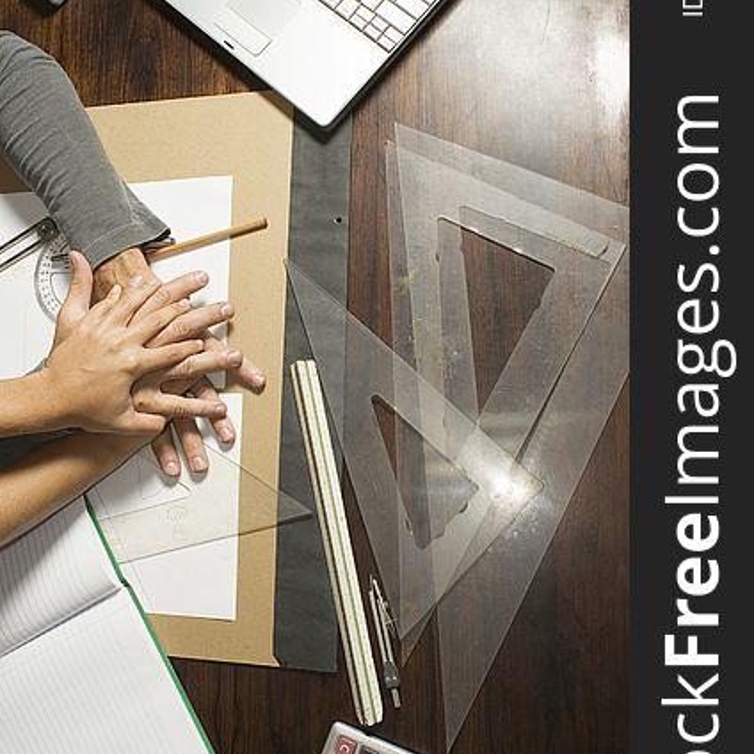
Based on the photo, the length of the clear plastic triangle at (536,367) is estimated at 0.45 m.
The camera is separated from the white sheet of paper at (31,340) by 1.44 m.
